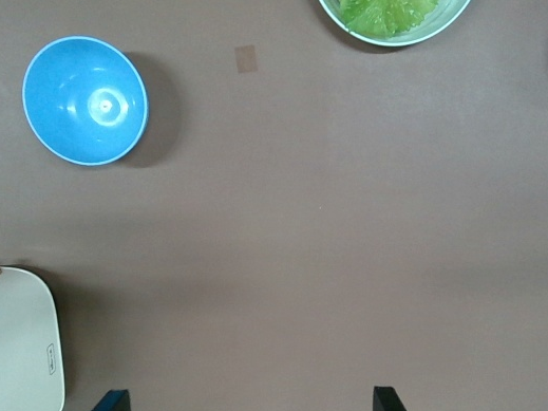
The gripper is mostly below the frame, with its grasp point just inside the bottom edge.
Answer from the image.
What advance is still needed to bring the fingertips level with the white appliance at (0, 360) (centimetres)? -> 26.8 centimetres.
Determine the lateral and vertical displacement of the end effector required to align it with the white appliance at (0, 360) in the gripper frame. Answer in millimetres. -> 293 millimetres left, 91 millimetres down.
